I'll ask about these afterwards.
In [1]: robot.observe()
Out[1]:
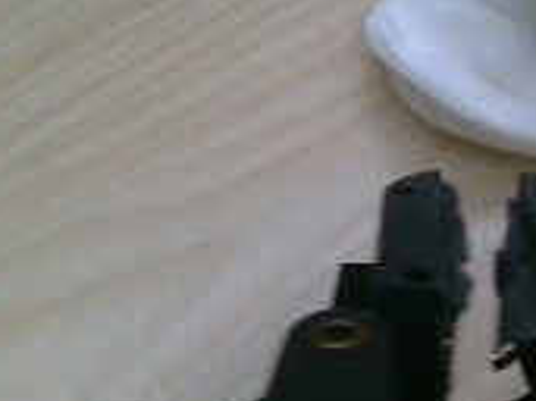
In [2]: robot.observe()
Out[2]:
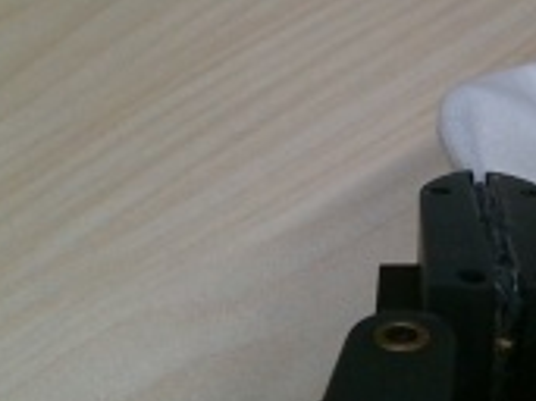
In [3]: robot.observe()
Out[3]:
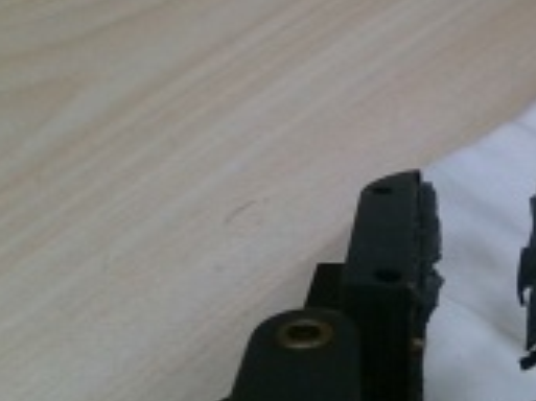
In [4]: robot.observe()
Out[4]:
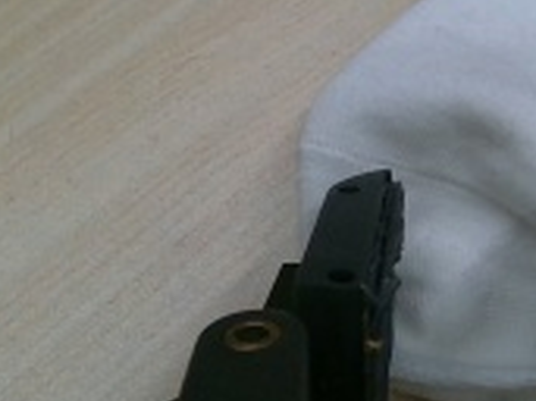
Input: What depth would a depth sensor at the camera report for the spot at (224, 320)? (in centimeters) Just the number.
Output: 7.3
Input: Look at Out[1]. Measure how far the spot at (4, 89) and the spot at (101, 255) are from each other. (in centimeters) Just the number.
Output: 6.1
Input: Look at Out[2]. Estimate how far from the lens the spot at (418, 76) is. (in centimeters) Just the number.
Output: 19.9
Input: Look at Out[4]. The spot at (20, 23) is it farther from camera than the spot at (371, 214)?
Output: Yes
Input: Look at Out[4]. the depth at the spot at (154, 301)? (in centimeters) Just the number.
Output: 11.8
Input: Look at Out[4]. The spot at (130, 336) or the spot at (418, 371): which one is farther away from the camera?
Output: spot at (130, 336)
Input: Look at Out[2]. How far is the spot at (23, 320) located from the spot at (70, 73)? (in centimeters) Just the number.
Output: 7.4
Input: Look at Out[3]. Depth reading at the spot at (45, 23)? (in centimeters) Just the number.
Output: 20.6
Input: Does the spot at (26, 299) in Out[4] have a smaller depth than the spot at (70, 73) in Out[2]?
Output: Yes
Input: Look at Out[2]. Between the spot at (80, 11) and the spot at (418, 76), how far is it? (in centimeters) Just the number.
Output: 10.5
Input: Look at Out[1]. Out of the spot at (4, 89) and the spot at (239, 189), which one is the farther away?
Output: spot at (4, 89)
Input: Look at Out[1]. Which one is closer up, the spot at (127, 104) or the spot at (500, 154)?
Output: spot at (500, 154)
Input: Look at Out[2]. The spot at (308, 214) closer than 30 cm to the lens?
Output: Yes
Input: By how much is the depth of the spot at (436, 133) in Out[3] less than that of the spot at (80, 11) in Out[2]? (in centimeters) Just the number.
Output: 4.3
